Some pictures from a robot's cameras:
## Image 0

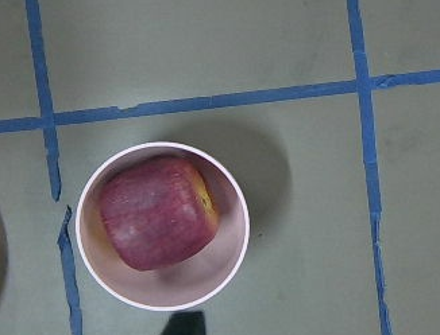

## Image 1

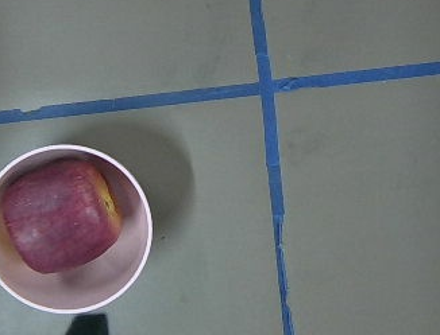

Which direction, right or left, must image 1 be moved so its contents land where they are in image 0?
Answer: Right
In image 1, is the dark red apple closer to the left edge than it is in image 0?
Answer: Yes
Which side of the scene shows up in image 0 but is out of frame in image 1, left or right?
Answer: Left
